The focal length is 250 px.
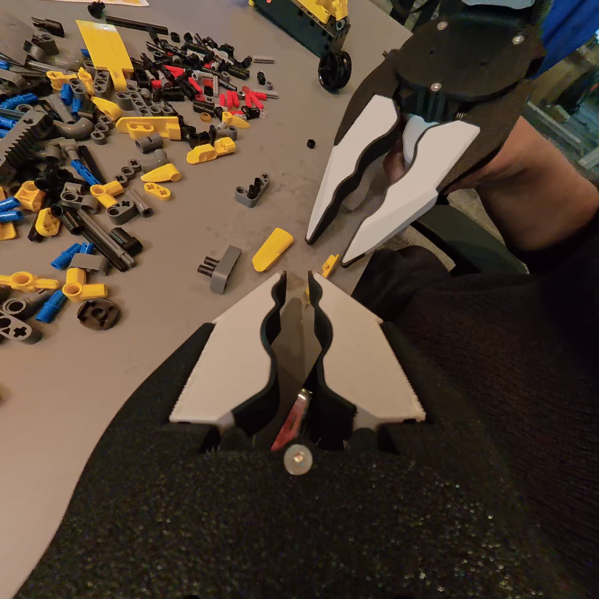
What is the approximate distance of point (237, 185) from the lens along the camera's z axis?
18.6 cm

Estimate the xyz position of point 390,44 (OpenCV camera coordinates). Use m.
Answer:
(0.140, -0.392, 0.386)

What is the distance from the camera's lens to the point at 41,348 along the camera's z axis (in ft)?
0.37

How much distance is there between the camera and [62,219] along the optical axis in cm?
13.1

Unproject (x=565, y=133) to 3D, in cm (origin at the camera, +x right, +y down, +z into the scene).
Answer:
(302.4, -188.3, 285.4)

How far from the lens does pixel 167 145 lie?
0.18 meters

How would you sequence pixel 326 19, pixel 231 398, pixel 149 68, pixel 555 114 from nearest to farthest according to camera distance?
1. pixel 231 398
2. pixel 149 68
3. pixel 326 19
4. pixel 555 114

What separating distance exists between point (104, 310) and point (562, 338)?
27.1 cm

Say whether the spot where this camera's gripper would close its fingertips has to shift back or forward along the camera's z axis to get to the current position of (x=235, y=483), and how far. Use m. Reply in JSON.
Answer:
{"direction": "back", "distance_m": 0.104}

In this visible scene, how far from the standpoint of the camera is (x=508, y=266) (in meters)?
0.39

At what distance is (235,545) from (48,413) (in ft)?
0.38

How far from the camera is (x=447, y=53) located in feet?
0.48

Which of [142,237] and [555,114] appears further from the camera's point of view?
[555,114]

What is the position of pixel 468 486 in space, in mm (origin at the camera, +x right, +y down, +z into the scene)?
(35, 38, 52)

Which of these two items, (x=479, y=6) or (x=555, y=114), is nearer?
(x=479, y=6)

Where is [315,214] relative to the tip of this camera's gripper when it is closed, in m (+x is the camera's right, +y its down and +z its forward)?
(0.011, -0.041, 0.012)

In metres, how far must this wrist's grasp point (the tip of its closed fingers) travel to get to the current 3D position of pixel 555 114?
4.82

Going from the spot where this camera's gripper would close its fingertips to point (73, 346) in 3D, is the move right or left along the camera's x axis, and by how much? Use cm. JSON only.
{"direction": "left", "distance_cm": 10.6}

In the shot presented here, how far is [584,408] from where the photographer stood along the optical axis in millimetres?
132

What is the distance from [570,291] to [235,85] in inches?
12.61

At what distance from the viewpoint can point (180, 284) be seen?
14.4 cm

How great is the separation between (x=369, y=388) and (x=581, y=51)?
511.3cm

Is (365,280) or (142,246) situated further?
(365,280)

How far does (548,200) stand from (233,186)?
0.945 ft

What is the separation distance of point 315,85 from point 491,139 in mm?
221

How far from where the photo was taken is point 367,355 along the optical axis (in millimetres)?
82

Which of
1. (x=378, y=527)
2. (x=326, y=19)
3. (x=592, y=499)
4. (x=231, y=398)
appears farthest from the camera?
(x=326, y=19)
